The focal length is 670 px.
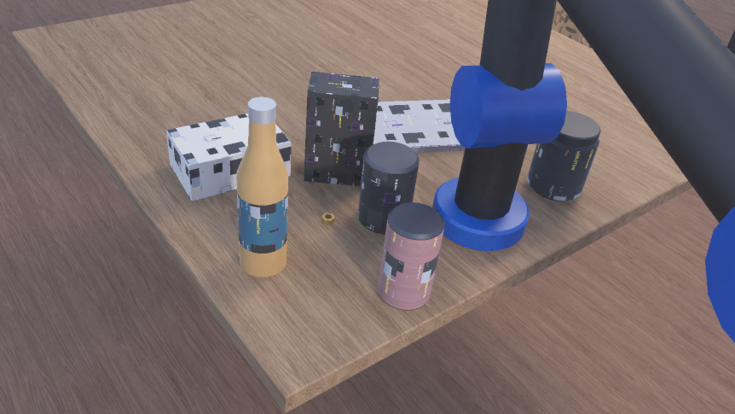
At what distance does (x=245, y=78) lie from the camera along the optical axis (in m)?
1.247

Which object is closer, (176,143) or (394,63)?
(176,143)

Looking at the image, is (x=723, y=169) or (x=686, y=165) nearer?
(x=723, y=169)

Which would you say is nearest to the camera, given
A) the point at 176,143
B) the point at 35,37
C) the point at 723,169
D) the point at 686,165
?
the point at 723,169

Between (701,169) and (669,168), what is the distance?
28.18 inches

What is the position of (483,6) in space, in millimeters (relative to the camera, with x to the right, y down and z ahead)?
(282, -489, 1642)

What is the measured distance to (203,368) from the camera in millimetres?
1570

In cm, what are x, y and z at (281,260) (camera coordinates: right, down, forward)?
(-10.8, 6.8, 84.8)

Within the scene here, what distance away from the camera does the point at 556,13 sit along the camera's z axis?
2.384 m

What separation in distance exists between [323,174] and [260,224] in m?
0.230

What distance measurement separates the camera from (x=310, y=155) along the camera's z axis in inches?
38.73

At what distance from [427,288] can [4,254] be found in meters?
1.440

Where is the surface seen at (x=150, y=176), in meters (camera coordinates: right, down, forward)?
(-0.319, -0.045, 0.989)

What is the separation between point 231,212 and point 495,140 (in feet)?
1.234

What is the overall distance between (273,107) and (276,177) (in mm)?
85

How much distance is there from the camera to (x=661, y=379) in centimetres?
166.9

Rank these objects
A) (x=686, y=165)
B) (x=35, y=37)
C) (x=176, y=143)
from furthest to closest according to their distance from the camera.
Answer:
(x=35, y=37), (x=176, y=143), (x=686, y=165)

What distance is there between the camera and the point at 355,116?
0.941m

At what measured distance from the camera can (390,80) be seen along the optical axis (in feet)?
4.244

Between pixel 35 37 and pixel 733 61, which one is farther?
pixel 35 37

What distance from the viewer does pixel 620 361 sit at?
170.3cm

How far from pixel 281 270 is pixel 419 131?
1.296ft

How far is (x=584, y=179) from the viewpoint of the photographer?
1016 millimetres
